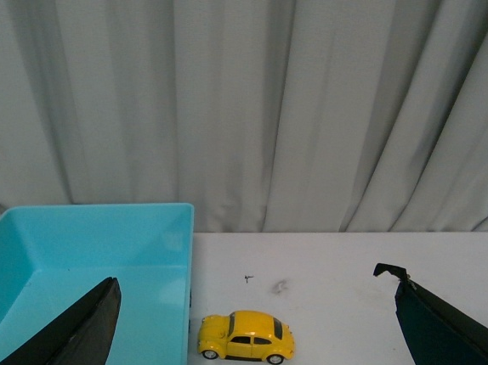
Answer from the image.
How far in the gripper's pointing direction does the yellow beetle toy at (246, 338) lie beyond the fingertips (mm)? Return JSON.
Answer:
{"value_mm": 160}
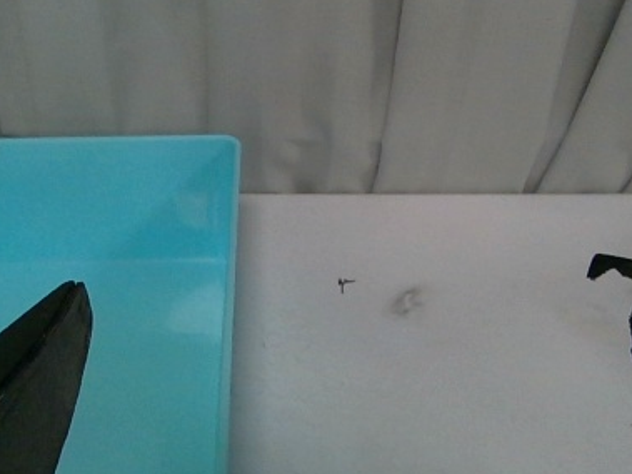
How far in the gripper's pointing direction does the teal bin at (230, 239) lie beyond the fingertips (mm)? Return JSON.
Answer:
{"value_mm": 216}
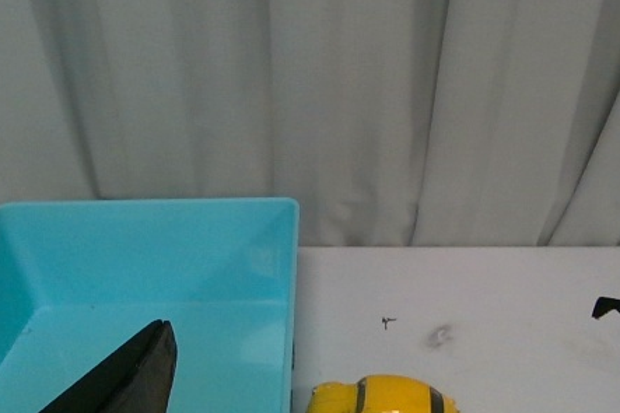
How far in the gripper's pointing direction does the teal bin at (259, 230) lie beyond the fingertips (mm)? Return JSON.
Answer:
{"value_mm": 309}
